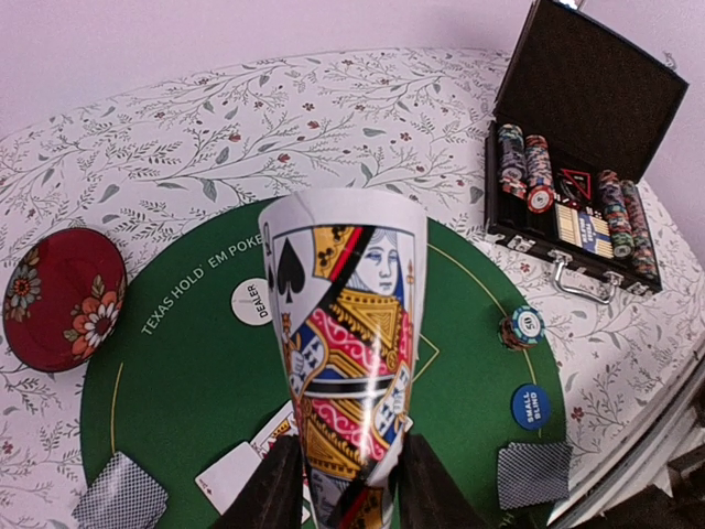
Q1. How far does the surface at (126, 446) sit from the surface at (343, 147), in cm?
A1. approximately 41.3 cm

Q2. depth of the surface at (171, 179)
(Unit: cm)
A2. approximately 40.3 cm

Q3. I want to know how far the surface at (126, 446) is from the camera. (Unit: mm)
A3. approximately 260 mm

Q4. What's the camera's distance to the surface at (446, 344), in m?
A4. approximately 0.355 m

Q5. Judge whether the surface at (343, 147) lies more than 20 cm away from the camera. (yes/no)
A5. yes

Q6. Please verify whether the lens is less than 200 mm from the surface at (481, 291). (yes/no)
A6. no

